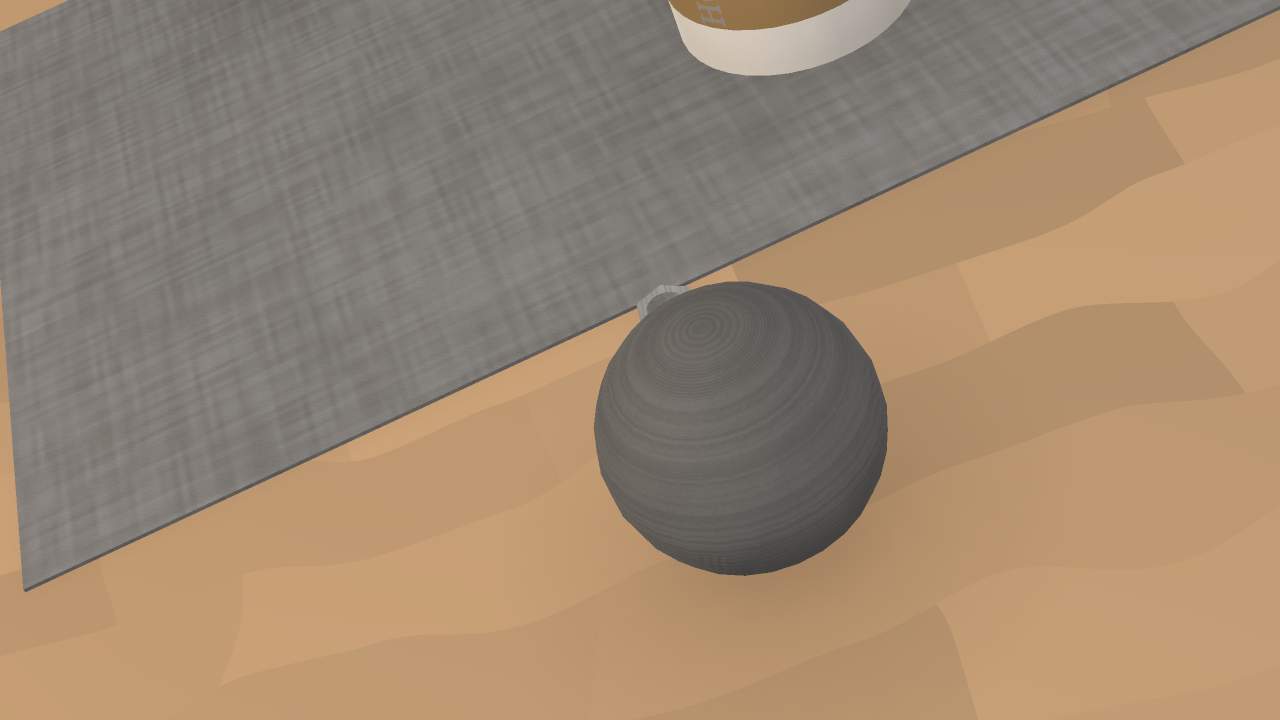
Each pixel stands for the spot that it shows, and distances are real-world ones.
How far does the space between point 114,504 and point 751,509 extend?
0.181 m

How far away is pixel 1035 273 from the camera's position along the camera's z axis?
395mm

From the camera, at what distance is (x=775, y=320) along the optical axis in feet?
1.089

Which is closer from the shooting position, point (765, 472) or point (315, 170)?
point (765, 472)

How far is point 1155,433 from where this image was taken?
356mm

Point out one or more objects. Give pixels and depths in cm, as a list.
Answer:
- ball (741, 428): 32.3 cm

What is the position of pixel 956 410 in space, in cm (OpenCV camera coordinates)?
(6.6, 1.0, 37.5)

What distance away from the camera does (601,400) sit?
34.3 cm

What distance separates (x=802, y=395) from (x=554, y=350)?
112mm

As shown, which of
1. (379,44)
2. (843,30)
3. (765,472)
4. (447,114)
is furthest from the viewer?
(379,44)

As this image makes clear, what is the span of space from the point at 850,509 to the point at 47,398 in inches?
9.24

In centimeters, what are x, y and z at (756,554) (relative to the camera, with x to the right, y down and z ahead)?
(2.2, 3.6, 33.4)

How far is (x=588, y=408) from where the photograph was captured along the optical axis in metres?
0.408

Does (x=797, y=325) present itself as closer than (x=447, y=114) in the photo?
Yes

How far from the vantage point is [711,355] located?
327mm

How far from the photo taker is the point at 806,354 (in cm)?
32.9

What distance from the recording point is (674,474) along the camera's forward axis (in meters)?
0.327

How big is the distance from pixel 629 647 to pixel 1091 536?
0.092 metres
